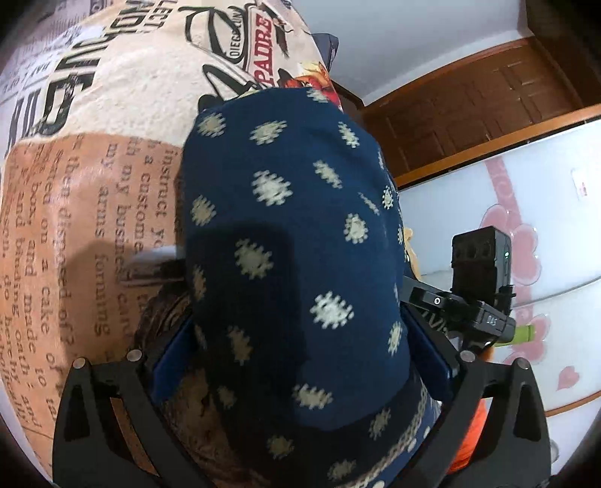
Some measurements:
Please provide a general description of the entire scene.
A dark blue cloth bundle with pale, jagged spots lies on a covering printed with text, between the black jaws of a gripper. A brown wooden door and white panels with pink floral decorations are visible in the background.
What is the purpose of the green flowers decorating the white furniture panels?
The flowers are pink, not green; they appear decorative.
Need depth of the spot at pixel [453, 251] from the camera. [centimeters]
Somewhere near 23.8 centimeters.
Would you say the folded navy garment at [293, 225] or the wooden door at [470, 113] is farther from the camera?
The wooden door is more distant.
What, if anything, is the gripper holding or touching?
The gripper is touching a bundle of dark blue patterned fabric.
